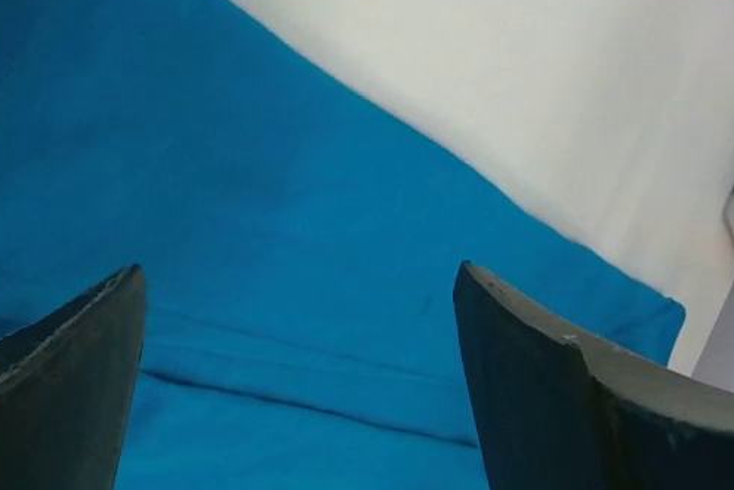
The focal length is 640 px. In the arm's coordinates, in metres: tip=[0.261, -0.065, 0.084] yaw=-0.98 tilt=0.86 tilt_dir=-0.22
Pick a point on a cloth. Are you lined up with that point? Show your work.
Cloth: at (117, 132)
Going straight down, the gripper lands at: (148, 196)
Gap right in the picture: about -0.009 m
Gap up in the picture: about 0.021 m
Picture right, in the arm's axes = (cos(yaw), sin(yaw)) = (cos(-0.98), sin(-0.98)) = (0.557, -0.830)
Picture up, in the arm's axes = (-sin(yaw), cos(yaw)) = (0.830, 0.557)
Move = gap right * picture right + gap up * picture up = -0.009 * (0.557, -0.830) + 0.021 * (0.830, 0.557) = (0.012, 0.019) m
Target = tip + move = (0.261, -0.065) + (0.012, 0.019) = (0.273, -0.046) m
Length of the move = sqrt(0.012^2 + 0.019^2) = 0.022 m
Lined up (within 0.02 m)? 0.022 >= 0.02, so no
